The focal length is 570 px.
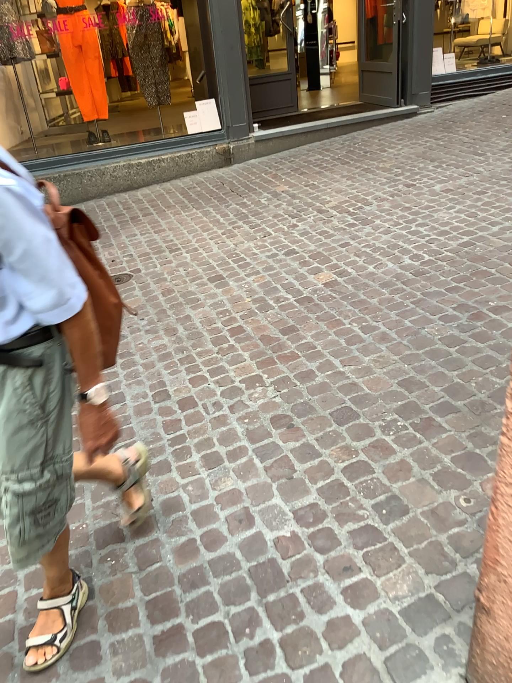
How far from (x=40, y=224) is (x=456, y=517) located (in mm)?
1368

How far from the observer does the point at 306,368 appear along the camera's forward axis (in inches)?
98.7

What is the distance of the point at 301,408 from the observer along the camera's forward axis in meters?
2.26

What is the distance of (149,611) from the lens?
1555 millimetres

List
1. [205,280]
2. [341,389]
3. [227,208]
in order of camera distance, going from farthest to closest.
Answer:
[227,208] → [205,280] → [341,389]

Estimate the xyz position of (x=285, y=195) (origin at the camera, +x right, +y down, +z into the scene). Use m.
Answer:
(0.26, -1.19, 4.88)

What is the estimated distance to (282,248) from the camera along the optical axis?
12.6 ft

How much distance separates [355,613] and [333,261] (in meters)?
2.37

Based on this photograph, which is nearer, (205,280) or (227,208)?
(205,280)

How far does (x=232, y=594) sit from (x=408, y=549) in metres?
0.50

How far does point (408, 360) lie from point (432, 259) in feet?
3.57

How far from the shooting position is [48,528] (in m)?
1.32

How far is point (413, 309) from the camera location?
9.21ft

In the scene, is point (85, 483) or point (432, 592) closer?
point (432, 592)

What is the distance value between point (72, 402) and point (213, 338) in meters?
1.65

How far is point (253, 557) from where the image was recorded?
1.66 meters

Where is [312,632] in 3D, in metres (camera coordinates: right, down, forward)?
(0.14, 0.75, 1.43)

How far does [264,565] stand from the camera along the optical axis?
1630 millimetres

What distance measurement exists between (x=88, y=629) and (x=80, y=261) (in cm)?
101

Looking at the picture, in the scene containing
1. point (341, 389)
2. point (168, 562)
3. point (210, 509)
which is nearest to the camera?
point (168, 562)

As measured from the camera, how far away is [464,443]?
6.27ft

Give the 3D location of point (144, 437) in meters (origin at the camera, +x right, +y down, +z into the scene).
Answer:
(-0.44, 0.41, 2.26)

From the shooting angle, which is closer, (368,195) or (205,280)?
(205,280)
